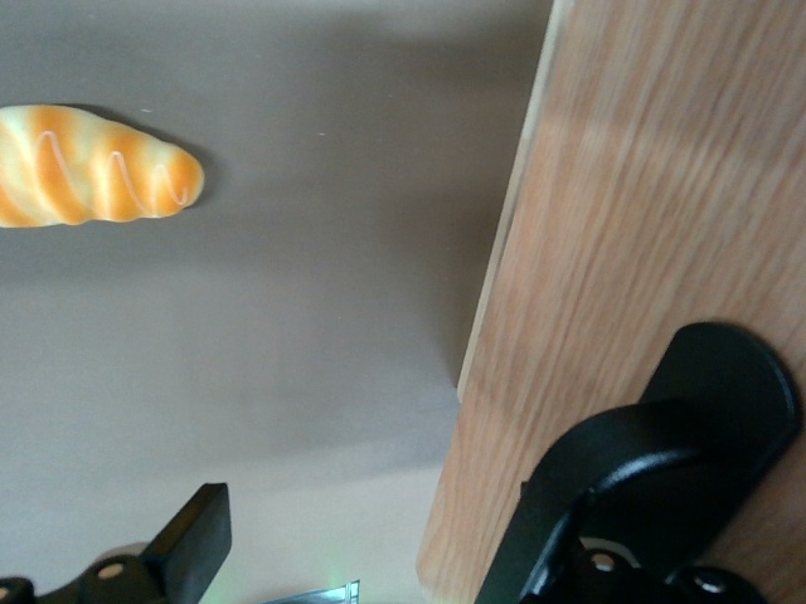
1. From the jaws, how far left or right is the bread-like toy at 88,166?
Should be 5.9 in left.
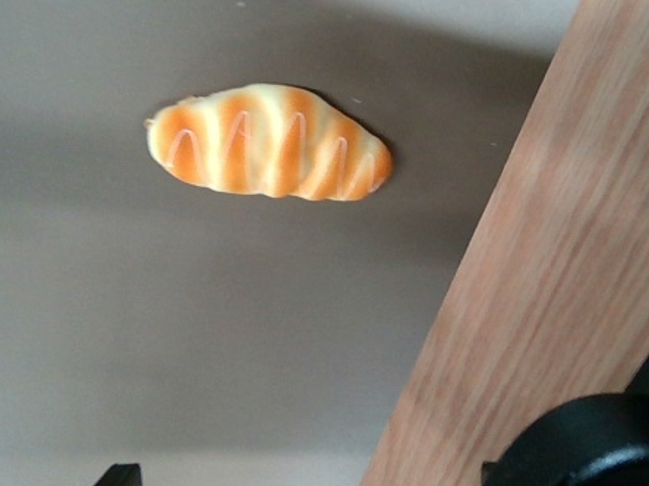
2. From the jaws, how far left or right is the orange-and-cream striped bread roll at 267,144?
Should be 1.1 in left.
